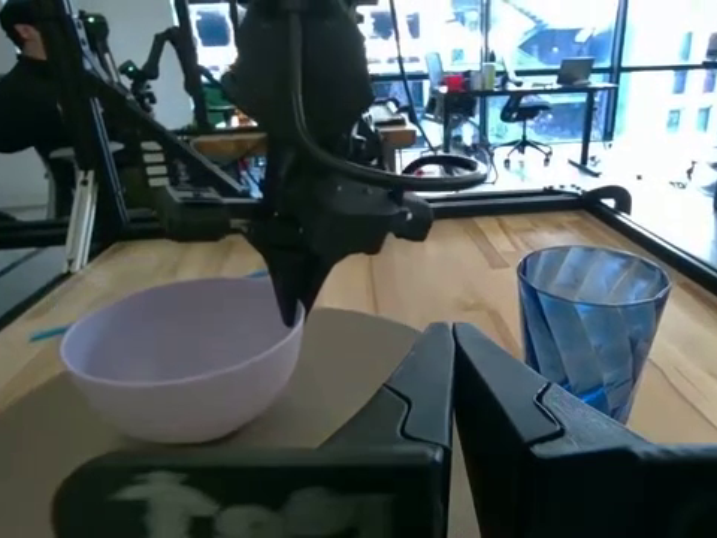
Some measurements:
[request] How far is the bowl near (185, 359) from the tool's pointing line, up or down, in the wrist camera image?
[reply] 0.142 m down.
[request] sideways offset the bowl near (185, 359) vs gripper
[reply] 0.186 m to the left.
